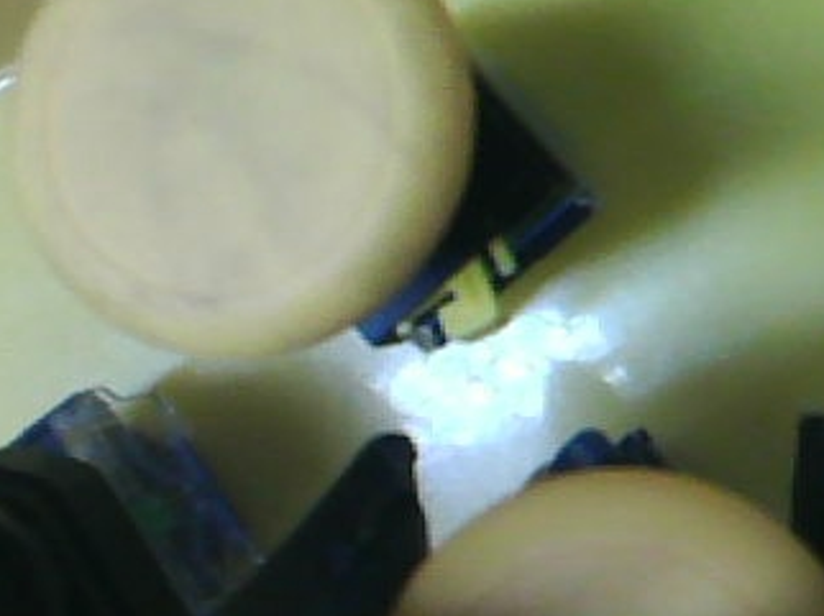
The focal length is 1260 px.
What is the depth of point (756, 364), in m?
0.171
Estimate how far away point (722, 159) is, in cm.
17.4
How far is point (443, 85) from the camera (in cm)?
10.5
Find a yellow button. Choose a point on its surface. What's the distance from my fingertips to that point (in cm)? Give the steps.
Where the fingertips would meet: at (630, 528), depth ≈ 11.7 cm
Yellow button: at (244, 95), depth ≈ 10.4 cm
Forward = object depth - fingertip depth = 10.4 - 11.7 = -1.3 cm
Right of the fingertips ≈ -3.2 cm
Down from the fingertips ≈ -3.9 cm
Distance = √(forward² + right² + down²) = √((-1.3)² + (-3.2)² + (-3.9)²) = 5.2 cm
